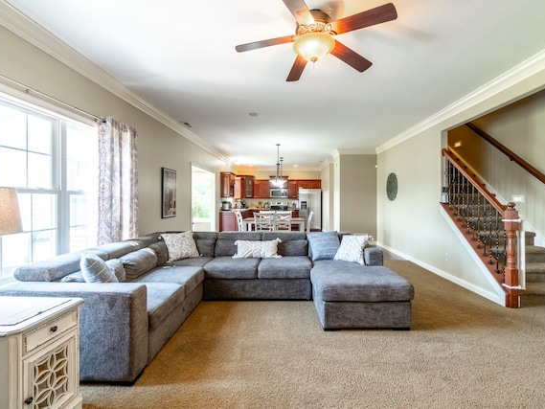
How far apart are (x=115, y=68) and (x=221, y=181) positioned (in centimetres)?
554

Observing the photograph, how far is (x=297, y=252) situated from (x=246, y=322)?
140 cm

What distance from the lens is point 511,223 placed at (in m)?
2.89

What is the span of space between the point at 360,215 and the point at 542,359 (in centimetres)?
508

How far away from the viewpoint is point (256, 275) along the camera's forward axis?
3221 millimetres

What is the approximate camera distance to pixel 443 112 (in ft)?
13.1

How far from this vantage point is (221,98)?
3.62 m

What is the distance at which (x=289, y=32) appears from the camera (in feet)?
7.25

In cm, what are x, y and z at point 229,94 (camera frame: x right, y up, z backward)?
(-57, 147, -348)

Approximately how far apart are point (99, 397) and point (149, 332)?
44 cm

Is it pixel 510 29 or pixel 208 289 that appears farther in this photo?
pixel 208 289

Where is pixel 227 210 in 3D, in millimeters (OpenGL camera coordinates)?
(-1470, -193, -8582)

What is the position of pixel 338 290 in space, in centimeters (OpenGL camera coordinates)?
(64, -84, -247)

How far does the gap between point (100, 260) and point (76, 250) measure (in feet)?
3.31

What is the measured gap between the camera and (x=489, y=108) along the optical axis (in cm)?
319

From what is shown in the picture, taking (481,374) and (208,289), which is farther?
(208,289)

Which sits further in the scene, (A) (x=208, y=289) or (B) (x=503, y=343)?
(A) (x=208, y=289)

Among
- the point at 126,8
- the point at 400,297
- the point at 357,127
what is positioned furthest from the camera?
the point at 357,127

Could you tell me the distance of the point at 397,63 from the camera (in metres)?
2.62

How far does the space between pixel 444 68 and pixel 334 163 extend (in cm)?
498

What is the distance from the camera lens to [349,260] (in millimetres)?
3323

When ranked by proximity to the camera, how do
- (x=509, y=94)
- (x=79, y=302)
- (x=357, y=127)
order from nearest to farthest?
1. (x=79, y=302)
2. (x=509, y=94)
3. (x=357, y=127)

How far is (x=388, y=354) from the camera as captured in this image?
2.06 metres
